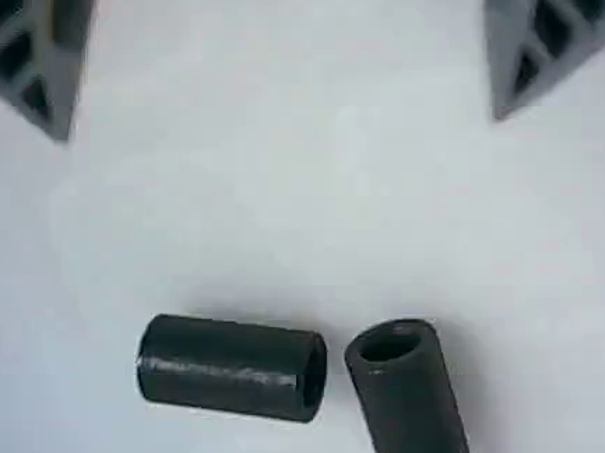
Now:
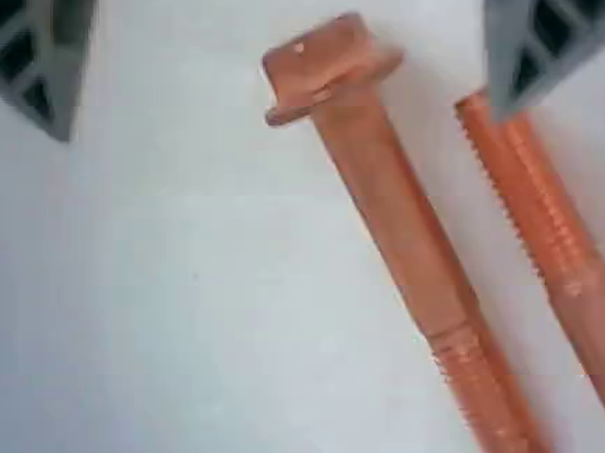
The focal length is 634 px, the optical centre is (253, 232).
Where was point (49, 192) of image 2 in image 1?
out of view
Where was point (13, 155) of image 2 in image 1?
out of view
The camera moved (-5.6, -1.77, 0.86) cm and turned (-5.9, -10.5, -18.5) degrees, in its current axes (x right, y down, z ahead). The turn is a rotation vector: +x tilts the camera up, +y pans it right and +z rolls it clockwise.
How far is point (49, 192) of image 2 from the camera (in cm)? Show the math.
Same point in image 1: out of view, so can't triangulate
Estimated depth ≈ 17.8 cm
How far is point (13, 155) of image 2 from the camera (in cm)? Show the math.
Same point in image 1: out of view, so can't triangulate
Estimated depth ≈ 17.7 cm
